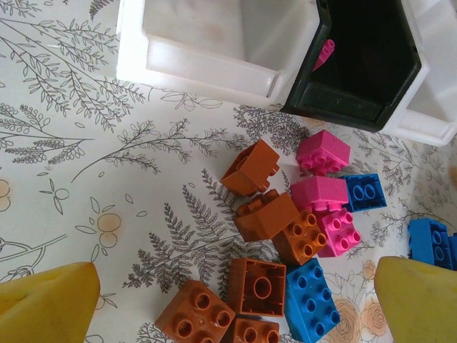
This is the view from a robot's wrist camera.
- Move the long blue lego at [429, 239], not the camera: which way, horizontally, gets it centred in the image?
= left
- Hey, are your fingertips off to the left of the blocky orange-brown lego at [196, 317]?
= No
- Keeping the camera still, which direction would the blue brick at [365, 193] have to move to be centred left-to-right in the image? Answer left or right.
= left
